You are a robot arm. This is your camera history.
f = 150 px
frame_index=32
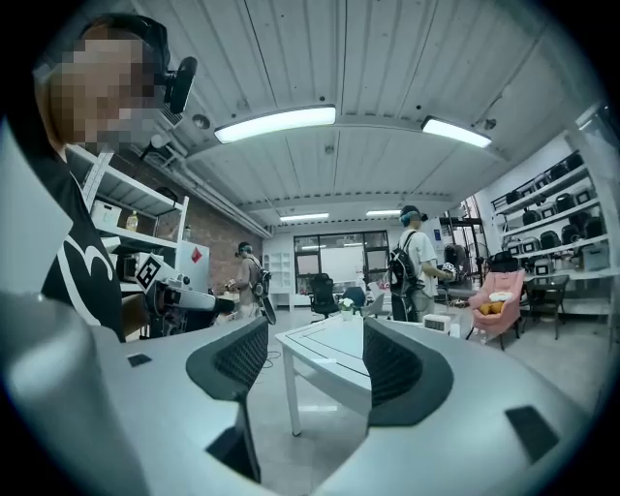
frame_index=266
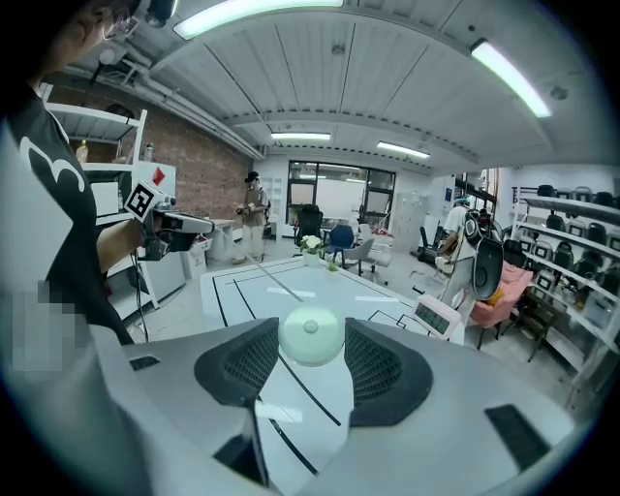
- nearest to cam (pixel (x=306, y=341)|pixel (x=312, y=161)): Pixel (x=306, y=341).
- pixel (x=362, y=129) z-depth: 2.6 meters.
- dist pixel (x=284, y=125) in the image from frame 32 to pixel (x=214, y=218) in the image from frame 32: 2.4 meters.
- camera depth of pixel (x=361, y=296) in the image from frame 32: 2.6 meters.
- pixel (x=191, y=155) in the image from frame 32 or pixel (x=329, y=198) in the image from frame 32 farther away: Pixel (x=329, y=198) in the image from frame 32.
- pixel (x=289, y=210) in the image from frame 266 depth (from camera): 4.6 meters.
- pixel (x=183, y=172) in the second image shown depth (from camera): 1.8 meters.
